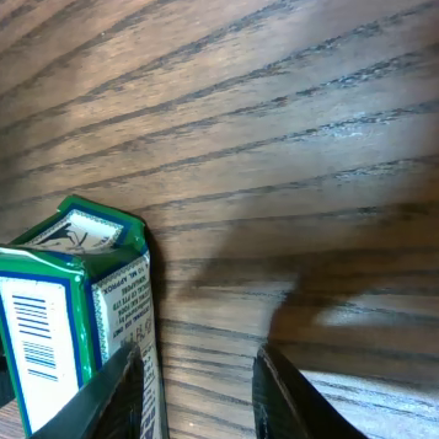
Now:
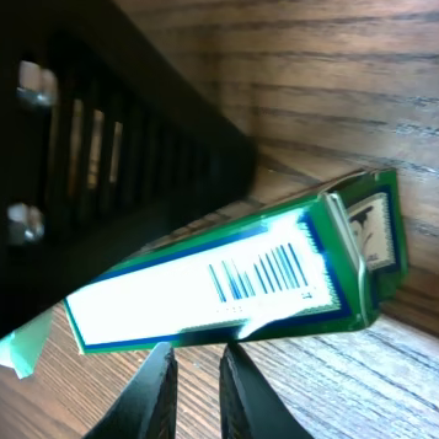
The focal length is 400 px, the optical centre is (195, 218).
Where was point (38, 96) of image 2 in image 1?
out of view
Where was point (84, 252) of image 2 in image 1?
moved
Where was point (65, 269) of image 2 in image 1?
moved
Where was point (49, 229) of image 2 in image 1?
moved
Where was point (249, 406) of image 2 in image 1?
on the gripper
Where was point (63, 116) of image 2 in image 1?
out of view
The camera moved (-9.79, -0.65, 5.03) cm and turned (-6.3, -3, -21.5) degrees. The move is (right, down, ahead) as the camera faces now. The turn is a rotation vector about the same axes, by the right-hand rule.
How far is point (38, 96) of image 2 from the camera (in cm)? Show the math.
Match in image 1: out of view, so can't triangulate
Estimated depth ~ 5.7 cm
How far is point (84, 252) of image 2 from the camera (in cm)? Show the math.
Match in image 1: it moved, so can't triangulate
Estimated depth ~ 6.8 cm
